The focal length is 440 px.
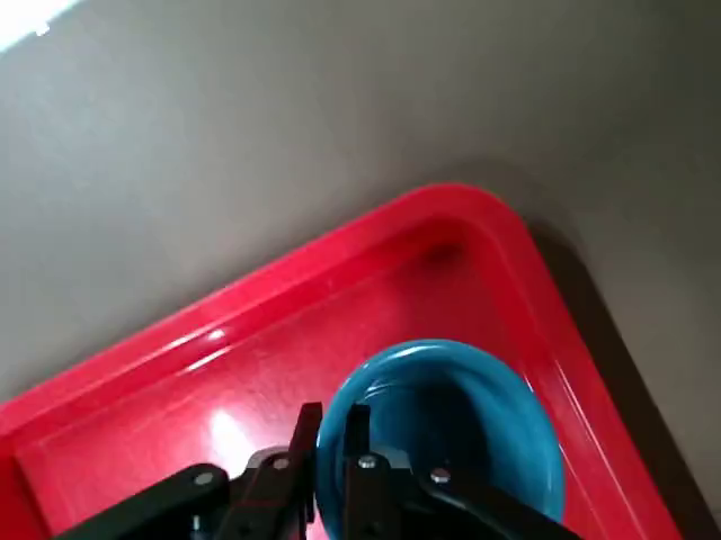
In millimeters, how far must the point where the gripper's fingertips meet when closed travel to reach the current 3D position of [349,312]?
73

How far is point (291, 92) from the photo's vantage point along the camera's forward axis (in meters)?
0.221

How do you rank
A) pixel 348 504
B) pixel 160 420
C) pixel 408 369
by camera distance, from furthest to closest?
1. pixel 160 420
2. pixel 408 369
3. pixel 348 504

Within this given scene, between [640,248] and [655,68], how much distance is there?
8.2cm

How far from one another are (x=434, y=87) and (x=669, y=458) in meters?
0.209

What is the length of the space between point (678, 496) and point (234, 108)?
0.288m

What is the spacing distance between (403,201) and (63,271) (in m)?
0.197

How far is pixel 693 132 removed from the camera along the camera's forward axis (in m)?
0.196

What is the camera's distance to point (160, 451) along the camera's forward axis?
23.9 cm

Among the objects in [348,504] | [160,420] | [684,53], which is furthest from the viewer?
[160,420]

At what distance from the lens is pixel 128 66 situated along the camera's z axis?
0.766 feet

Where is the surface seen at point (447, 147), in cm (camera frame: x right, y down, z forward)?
(4.2, -6.0, 21.1)

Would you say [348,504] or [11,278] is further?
[11,278]

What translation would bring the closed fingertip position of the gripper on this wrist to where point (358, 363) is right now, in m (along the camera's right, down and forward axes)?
(0.007, -0.008, 0.065)

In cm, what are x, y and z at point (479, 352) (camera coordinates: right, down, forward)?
(3.7, 2.6, 13.8)

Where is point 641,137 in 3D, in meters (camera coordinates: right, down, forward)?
(0.128, -0.062, 0.199)

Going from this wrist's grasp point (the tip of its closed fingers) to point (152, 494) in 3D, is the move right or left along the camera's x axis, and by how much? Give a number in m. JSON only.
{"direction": "left", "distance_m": 0.039}

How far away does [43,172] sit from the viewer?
244 millimetres

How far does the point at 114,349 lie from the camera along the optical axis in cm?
20.8

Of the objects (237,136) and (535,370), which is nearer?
(535,370)

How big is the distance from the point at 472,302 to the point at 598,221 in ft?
0.228

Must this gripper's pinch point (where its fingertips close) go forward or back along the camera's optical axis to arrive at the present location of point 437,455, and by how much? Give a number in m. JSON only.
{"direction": "forward", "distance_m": 0.030}

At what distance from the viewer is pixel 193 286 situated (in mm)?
233

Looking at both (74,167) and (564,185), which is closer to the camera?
(564,185)

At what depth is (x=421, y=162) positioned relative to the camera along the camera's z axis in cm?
21.3

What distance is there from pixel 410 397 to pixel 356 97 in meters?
0.146

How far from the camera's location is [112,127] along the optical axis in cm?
23.6
